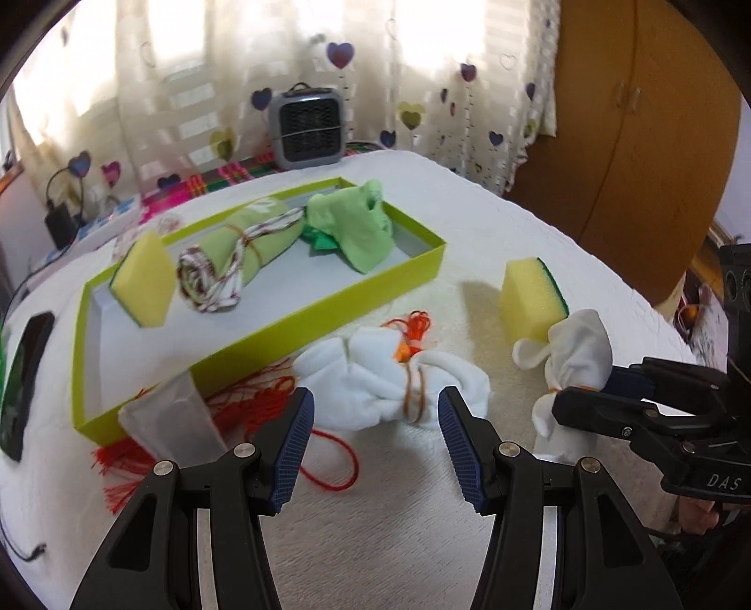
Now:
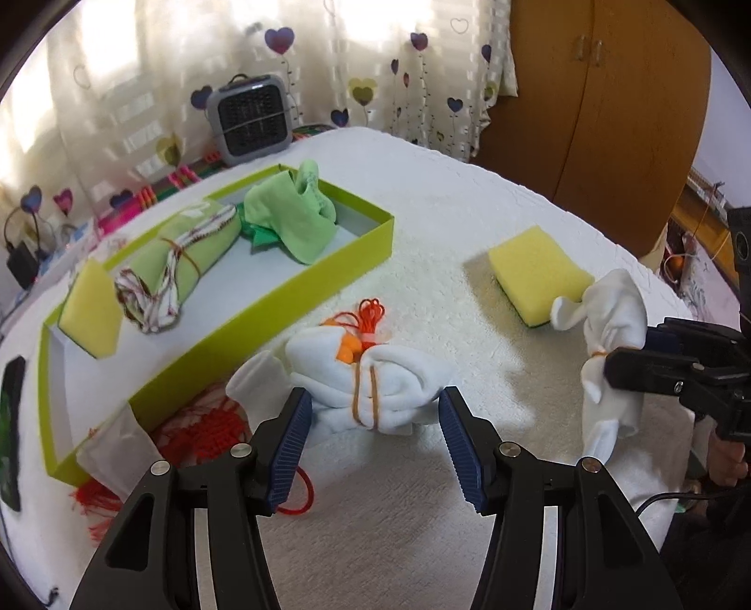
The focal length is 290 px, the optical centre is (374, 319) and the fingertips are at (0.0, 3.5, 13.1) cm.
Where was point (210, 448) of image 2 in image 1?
[260, 423]
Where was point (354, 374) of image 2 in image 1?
[407, 373]
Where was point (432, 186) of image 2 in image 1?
[474, 218]
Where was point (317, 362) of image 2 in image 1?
[376, 358]
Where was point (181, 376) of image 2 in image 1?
[240, 355]
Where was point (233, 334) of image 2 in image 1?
[298, 324]
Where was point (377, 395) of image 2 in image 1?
[424, 393]
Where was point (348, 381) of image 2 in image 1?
[402, 378]
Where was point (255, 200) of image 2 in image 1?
[322, 208]
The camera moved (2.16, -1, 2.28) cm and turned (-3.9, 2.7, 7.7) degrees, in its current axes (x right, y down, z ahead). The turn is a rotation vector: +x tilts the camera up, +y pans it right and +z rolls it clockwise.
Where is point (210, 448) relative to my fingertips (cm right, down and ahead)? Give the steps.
Match in image 1: (260, 423)
Lens distortion: too large to triangulate
Depth by eye ≈ 11.2 cm
Right of the camera ≈ -7.8 cm
Down from the camera ≈ 6.2 cm
From the fingertips = (right, down, depth) − fingertips = (-7.8, 6.2, 11.2) − (0.0, 3.5, 13.1) = (-7.8, 2.7, -1.9) cm
Between the fingers? no
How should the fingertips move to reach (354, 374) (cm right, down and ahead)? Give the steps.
Match in image 1: (407, 373)
Lens distortion: small
Without the rotation = (407, 373) rotated by (3.9, -2.7, -7.7) degrees = (399, 349)
Disparity in x = 399 − 354 = 45 px
Pixels from centre = 399 − 374 = 25 px
Depth = (focal length × move right − pixels from centre × move ahead) / disparity = (290 × 2.16 − 25 × 2.28) / 45 = (626.4 − 57) / 45 = 569.4 / 45 = 12.7 cm
Right of the camera = (x − centre x) × depth / focal length = (354 − 374) × 12.7 / 290 = -0.9 cm
Down from the camera = (y − centre y) × depth / focal length = (374 − 319) × 12.7 / 290 = 2.4 cm
From the fingertips = (right, down, depth) − fingertips = (-0.9, 2.4, 12.7) − (0.0, 3.5, 13.1) = (-0.9, -1.1, -0.4) cm
Between the fingers? maybe
